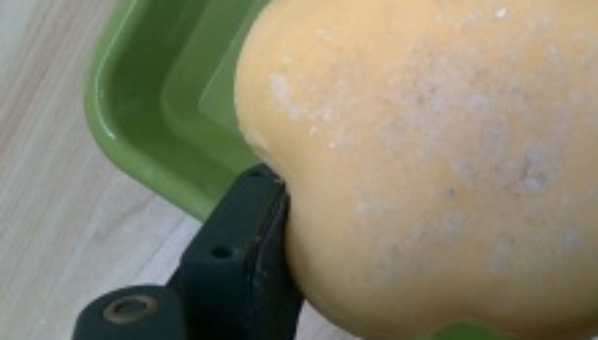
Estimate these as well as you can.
Tell which is farther away: the green dish located at (x=167, y=72) or the orange soap located at (x=482, y=104).
green dish
What is the distance between the green dish located at (x=167, y=72) and the orange soap located at (x=482, y=104), measured point to point (centimetres)? Number only.
11.2
How far does the camera sit from pixel (x=172, y=172) (centimetres)? Number only.
14.5
Pixel (x=210, y=284) or pixel (x=36, y=104), farther from camera?
pixel (x=36, y=104)
How far would I have to move to get from pixel (x=210, y=284) to pixel (x=371, y=213) in a straight line (centimetres)? Number only.
2.0
